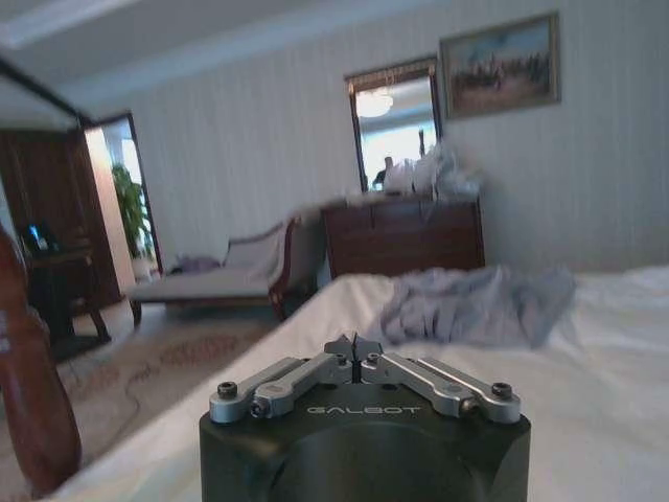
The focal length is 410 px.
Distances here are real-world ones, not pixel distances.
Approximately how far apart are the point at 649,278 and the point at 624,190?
2045 mm

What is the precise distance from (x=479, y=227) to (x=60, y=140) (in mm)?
4358

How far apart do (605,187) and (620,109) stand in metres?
0.530

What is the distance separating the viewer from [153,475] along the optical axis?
2.008 feet

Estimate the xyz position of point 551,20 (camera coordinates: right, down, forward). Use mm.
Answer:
(1530, -1617, 2791)

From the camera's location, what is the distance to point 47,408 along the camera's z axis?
71.7 cm

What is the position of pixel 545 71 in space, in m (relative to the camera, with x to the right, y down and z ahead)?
(1.524, -1.295, 2.863)

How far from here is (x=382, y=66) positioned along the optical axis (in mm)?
3236

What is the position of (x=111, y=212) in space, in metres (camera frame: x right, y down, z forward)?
(-2.623, -0.505, 4.900)

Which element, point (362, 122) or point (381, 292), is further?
point (362, 122)

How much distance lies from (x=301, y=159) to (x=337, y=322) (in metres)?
2.683

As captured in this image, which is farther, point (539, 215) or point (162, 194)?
point (162, 194)

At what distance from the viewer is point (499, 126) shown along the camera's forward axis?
9.972ft

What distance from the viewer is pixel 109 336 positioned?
3407 millimetres

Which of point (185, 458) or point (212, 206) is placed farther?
point (212, 206)

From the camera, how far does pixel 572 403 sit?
63.5 cm

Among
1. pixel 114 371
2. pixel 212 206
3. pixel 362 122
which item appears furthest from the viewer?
pixel 212 206

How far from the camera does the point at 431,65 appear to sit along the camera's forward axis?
3.072m

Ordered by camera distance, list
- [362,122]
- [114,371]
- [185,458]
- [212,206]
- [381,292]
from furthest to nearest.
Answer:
[212,206]
[362,122]
[114,371]
[381,292]
[185,458]

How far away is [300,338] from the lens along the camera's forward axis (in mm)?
1088

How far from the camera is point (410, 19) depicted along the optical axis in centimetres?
310.5

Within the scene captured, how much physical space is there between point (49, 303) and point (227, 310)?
4.621ft

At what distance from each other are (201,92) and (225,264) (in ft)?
5.388
